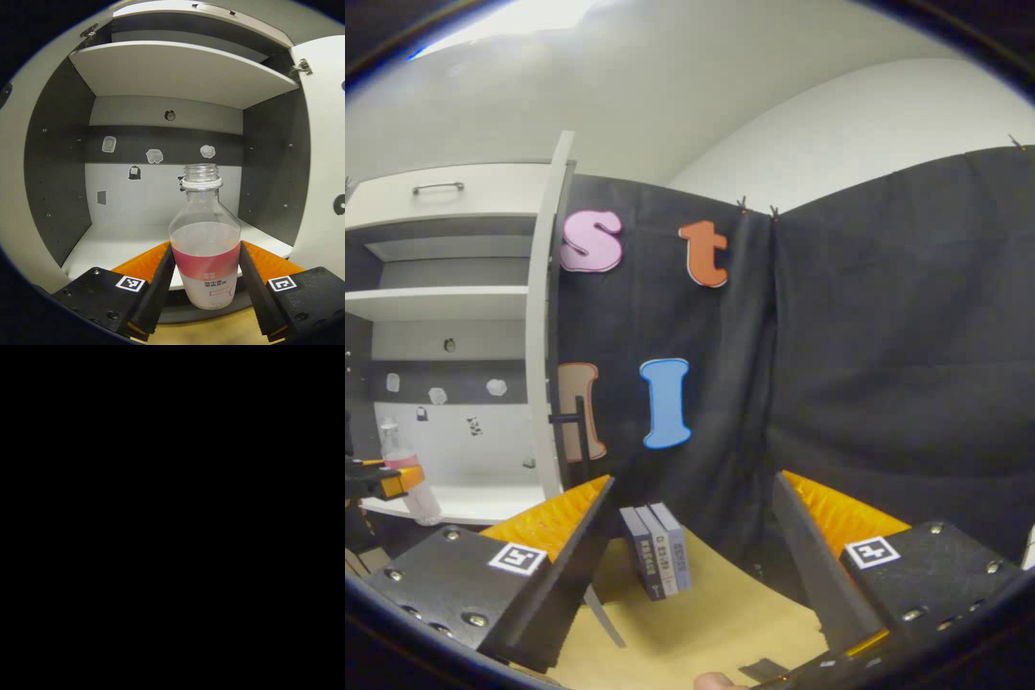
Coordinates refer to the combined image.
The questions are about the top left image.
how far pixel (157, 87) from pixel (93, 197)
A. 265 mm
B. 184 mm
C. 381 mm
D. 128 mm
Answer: C. 381 mm
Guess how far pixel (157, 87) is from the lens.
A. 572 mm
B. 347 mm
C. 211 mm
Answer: B. 347 mm
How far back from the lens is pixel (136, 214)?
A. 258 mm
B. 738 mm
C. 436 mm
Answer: C. 436 mm
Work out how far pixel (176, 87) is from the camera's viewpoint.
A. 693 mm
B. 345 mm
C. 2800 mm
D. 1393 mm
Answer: B. 345 mm
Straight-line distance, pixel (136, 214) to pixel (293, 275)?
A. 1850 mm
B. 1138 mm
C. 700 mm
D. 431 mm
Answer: D. 431 mm
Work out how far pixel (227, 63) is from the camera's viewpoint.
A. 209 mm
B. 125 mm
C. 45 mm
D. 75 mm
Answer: A. 209 mm
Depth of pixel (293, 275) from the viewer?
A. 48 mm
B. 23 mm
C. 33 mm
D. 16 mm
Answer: A. 48 mm
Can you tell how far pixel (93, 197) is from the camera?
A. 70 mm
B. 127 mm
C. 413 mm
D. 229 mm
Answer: C. 413 mm
